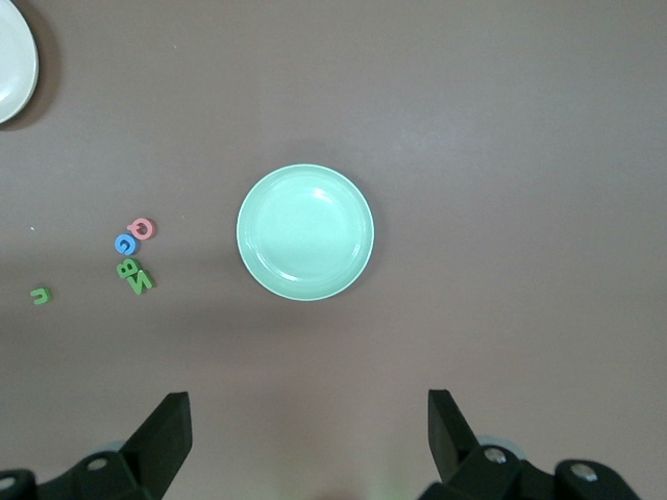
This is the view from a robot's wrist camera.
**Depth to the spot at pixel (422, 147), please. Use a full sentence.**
From the lens, the spot at pixel (422, 147) is about 58.4 cm away.

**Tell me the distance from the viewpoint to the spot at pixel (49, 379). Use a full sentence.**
The spot at pixel (49, 379) appears at a camera distance of 65.7 cm.

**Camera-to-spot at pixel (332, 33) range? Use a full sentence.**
The spot at pixel (332, 33) lies at roughly 56.6 cm from the camera.

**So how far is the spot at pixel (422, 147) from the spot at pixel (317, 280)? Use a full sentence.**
The spot at pixel (317, 280) lies at a distance from the spot at pixel (422, 147) of about 25.0 cm.

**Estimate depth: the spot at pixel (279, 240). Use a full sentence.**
The spot at pixel (279, 240) sits 60.5 cm from the camera.

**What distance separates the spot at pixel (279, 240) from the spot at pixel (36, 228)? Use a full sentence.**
The spot at pixel (36, 228) lies at a distance from the spot at pixel (279, 240) of about 38.2 cm.

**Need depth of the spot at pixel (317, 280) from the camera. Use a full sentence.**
The estimated depth of the spot at pixel (317, 280) from the camera is 61.1 cm.

